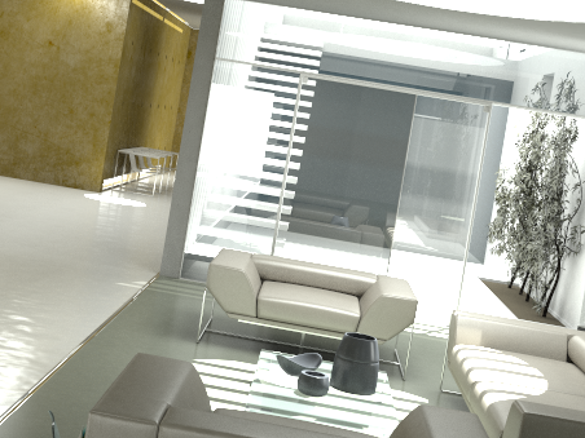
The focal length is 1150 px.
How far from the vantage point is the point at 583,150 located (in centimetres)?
1168

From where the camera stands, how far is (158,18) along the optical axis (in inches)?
821

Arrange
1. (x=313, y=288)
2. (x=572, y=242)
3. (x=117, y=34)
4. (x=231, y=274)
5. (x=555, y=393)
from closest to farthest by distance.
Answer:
1. (x=555, y=393)
2. (x=231, y=274)
3. (x=313, y=288)
4. (x=572, y=242)
5. (x=117, y=34)

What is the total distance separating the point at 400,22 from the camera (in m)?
10.5

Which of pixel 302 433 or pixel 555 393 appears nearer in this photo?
pixel 302 433

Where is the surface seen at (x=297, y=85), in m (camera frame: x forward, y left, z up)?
(10.71, -0.04, 1.25)

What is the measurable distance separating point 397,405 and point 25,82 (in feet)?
39.7

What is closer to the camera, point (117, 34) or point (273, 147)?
point (273, 147)

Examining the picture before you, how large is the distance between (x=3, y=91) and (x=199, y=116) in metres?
8.17

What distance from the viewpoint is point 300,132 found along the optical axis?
10.7 meters

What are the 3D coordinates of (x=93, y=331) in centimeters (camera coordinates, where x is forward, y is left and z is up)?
(793, 137, -77)

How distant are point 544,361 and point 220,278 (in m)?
2.24

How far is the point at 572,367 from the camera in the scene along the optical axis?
289 inches

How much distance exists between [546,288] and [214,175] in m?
3.71

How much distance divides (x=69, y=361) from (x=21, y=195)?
358 inches

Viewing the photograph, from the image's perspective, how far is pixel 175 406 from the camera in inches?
170

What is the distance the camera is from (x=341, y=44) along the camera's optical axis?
10.7 metres

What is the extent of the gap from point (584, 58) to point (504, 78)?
747 millimetres

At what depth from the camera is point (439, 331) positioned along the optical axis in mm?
10451

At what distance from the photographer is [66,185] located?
18047 mm

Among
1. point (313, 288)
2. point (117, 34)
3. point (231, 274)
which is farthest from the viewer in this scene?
point (117, 34)

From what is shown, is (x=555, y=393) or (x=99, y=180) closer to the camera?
(x=555, y=393)

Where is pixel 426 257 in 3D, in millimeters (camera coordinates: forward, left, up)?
(10768, -1232, -350)
